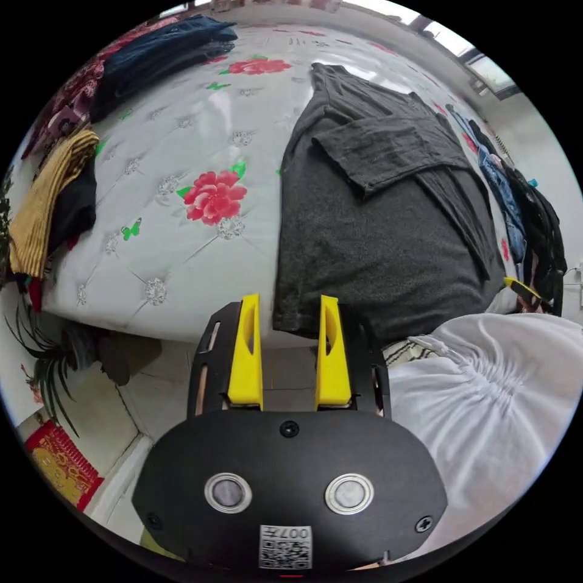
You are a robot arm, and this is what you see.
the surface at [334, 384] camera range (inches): 2.5
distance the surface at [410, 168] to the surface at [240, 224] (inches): 10.7
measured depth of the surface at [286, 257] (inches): 7.0
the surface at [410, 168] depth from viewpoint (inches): 7.4
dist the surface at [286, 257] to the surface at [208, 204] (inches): 4.5
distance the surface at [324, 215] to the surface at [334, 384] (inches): 6.9
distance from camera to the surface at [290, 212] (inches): 7.1
